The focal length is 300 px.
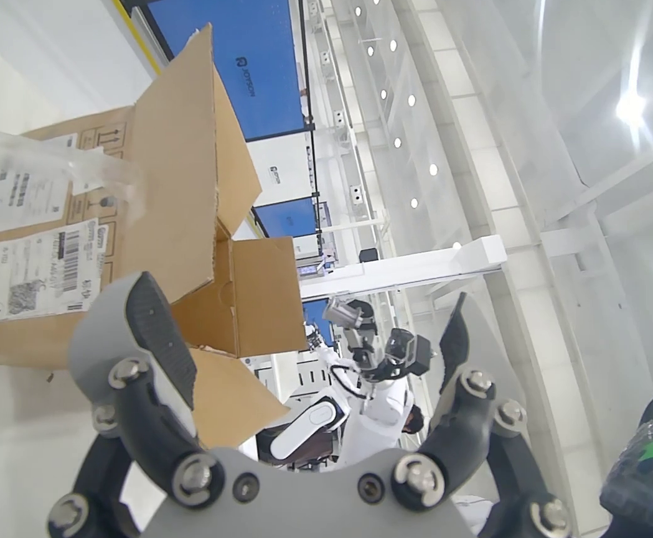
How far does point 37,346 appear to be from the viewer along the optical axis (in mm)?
217

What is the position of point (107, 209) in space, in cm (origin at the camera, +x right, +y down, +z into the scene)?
(-19.4, -5.3, 24.9)

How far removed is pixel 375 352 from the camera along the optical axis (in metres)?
0.567

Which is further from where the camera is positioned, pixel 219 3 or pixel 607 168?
pixel 607 168

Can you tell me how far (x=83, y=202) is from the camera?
253 millimetres

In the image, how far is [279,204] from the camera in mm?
4349

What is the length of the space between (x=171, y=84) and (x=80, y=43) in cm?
173.1

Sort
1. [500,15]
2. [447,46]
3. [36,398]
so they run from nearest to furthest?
1. [36,398]
2. [500,15]
3. [447,46]

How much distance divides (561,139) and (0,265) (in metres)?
5.230

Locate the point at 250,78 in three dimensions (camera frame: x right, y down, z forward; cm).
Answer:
(-64.3, -161.7, 248.8)

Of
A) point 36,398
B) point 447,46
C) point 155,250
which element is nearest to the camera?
point 155,250

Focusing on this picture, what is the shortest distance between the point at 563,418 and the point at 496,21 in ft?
19.013

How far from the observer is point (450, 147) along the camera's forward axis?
542.3cm

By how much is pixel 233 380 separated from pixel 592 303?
17.201 ft

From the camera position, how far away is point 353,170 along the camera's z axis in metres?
6.715

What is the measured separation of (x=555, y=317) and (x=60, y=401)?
17.907ft

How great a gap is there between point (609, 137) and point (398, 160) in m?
3.880

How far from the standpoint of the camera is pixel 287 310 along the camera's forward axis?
1.716 feet

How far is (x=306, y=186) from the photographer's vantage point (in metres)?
4.107

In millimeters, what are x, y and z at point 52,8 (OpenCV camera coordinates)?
(-1179, -1131, 1126)

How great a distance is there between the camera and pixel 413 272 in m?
5.437

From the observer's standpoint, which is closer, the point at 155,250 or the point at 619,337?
the point at 155,250

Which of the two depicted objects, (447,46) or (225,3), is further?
(447,46)
